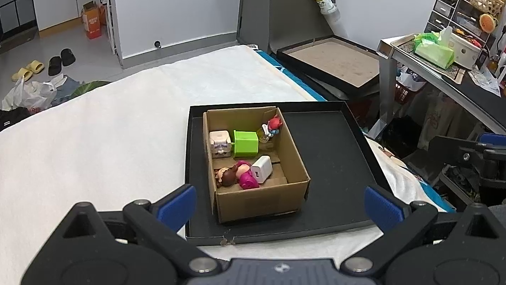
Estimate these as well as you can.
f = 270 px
1. To set a cup down as far from the black tray @ x=340, y=161 as possible, which side of the image should it go on, left or right?
left
2. In a largest-first ranking, would it be wrong to place the green box @ x=245, y=145 behind the black tray @ x=340, y=161?
no
3. If the black tray @ x=340, y=161 and the green box @ x=245, y=145 were each laid flat in a case, which would need the longer case, the black tray @ x=340, y=161 or the green box @ x=245, y=145?
the black tray
